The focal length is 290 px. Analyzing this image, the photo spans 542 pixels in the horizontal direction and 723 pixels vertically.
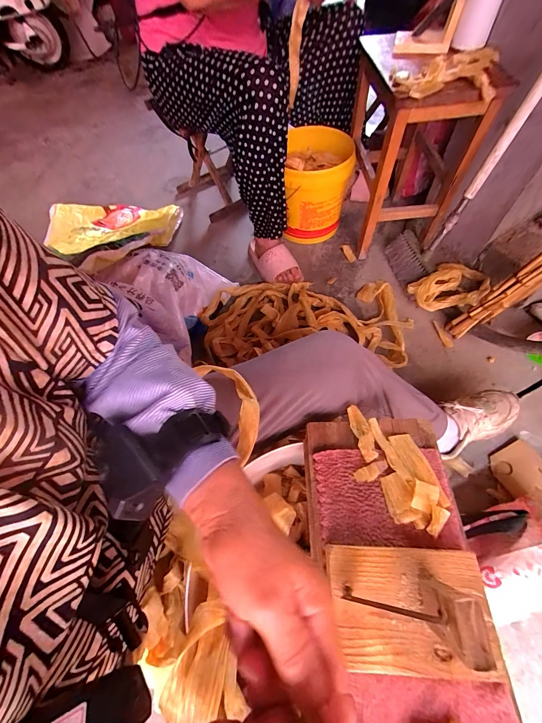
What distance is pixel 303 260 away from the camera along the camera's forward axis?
0.992m

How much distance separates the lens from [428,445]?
35.6 centimetres

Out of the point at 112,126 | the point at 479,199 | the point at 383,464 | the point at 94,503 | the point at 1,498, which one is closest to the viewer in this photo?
the point at 1,498

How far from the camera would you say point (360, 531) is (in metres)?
0.312

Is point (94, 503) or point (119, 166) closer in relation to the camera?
point (94, 503)

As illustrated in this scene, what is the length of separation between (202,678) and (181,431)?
236 mm

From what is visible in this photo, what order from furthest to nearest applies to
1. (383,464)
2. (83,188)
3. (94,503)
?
(83,188) > (383,464) > (94,503)

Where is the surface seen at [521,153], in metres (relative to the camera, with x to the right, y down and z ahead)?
(0.599, -0.497, 0.698)

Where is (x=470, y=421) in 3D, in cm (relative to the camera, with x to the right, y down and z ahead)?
(38.3, 11.5, 56.2)

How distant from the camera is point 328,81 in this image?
0.850 meters

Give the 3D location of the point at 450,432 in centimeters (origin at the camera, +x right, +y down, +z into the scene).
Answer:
(34.4, 13.6, 56.1)

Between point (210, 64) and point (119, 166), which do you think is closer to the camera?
point (210, 64)

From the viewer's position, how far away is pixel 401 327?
0.777 meters

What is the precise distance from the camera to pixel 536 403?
0.680 metres

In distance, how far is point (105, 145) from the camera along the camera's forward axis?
1363mm

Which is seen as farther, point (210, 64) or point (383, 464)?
point (210, 64)

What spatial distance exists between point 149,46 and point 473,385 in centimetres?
111.2

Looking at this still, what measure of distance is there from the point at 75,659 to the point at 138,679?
0.368 ft

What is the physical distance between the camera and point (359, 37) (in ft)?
2.555

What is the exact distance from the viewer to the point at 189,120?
2.548 ft

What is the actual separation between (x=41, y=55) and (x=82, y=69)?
0.671 feet

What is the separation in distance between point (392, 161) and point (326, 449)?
69.9 cm

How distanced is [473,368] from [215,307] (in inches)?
27.64
